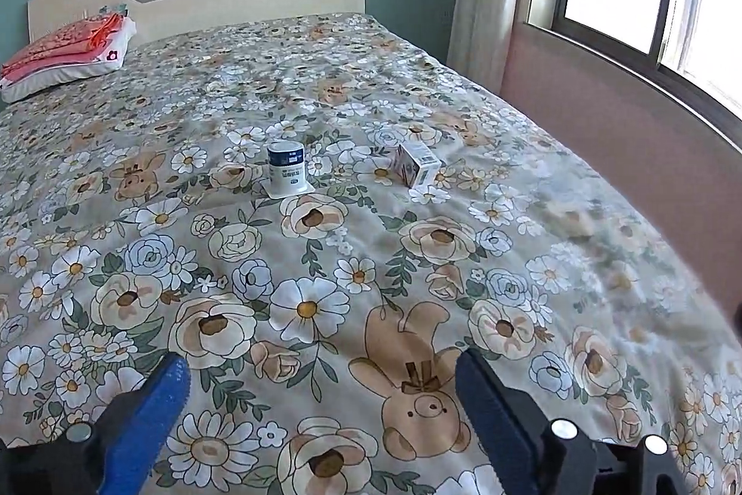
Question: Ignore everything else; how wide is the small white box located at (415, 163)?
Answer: 7 centimetres

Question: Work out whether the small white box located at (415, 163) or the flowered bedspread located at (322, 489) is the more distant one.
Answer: The small white box

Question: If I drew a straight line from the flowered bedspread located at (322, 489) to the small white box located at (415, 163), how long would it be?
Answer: 42 centimetres

